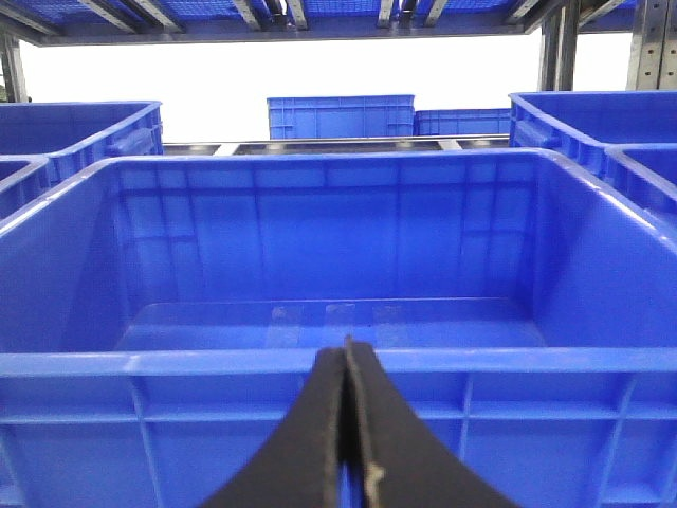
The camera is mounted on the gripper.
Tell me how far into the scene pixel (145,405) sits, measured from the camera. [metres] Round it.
0.22 m.
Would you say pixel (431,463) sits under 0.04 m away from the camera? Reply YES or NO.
NO.
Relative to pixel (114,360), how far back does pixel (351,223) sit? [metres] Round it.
0.30 m.
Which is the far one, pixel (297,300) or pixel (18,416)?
Pixel (297,300).
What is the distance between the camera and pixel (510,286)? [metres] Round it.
0.53 m.
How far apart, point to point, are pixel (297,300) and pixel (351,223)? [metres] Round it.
0.10 m.
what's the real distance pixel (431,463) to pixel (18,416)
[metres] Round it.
0.21 m.
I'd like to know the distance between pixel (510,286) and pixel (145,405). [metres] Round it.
0.40 m.
